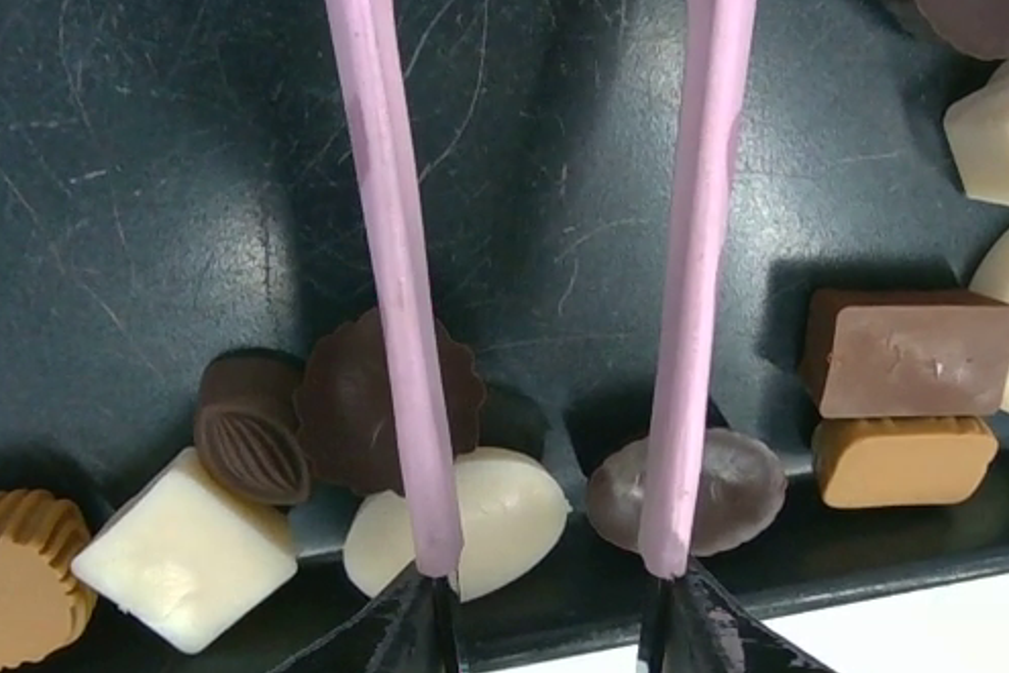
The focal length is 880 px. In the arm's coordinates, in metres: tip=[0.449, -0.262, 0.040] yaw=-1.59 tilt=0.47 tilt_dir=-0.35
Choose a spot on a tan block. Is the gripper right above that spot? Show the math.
Tan block: pixel (910, 459)
Where the gripper would land: (547, 529)
Error right in the image ≈ 0.068 m
Error up in the image ≈ 0.008 m
Image right, in the arm's axes = (cos(yaw), sin(yaw)) = (cos(-1.59), sin(-1.59)) = (-0.019, -1.000)
Image up, in the arm's axes = (-sin(yaw), cos(yaw)) = (1.000, -0.019)
Move = error right * image right + error up * image up = 0.068 * (-0.019, -1.000) + 0.008 * (1.000, -0.019) = (0.007, -0.068) m
Goal = tip + move = (0.449, -0.262) + (0.007, -0.068) = (0.456, -0.330) m
Length of the move = sqrt(0.007^2 + (-0.068)^2) = 0.068 m
Lined up (within 0.02 m)? 0.068 >= 0.02, so no
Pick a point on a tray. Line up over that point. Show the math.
Tray: pixel (21, 174)
Where the gripper would land: (547, 529)
Error right in the image ≈ -0.076 m
Error up in the image ≈ 0.062 m
Image right, in the arm's axes = (cos(yaw), sin(yaw)) = (cos(-1.59), sin(-1.59)) = (-0.019, -1.000)
Image up, in the arm's axes = (-sin(yaw), cos(yaw)) = (1.000, -0.019)
Move = error right * image right + error up * image up = -0.076 * (-0.019, -1.000) + 0.062 * (1.000, -0.019) = (0.063, 0.075) m
Goal = tip + move = (0.449, -0.262) + (0.063, 0.075) = (0.512, -0.187) m
Length of the move = sqrt(0.063^2 + 0.075^2) = 0.098 m
Lined up before moving (within 0.02 m)? 0.098 >= 0.02, so no
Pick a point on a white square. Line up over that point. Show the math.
White square: pixel (188, 557)
Where the gripper would land: (547, 529)
Error right in the image ≈ -0.060 m
Error up in the image ≈ 0.002 m
Image right, in the arm's axes = (cos(yaw), sin(yaw)) = (cos(-1.59), sin(-1.59)) = (-0.019, -1.000)
Image up, in the arm's axes = (-sin(yaw), cos(yaw)) = (1.000, -0.019)
Move = error right * image right + error up * image up = -0.060 * (-0.019, -1.000) + 0.002 * (1.000, -0.019) = (0.003, 0.060) m
Goal = tip + move = (0.449, -0.262) + (0.003, 0.060) = (0.452, -0.202) m
Length of the move = sqrt(0.003^2 + 0.060^2) = 0.060 m
Lined up before moving (within 0.02 m)? 0.060 >= 0.02, so no
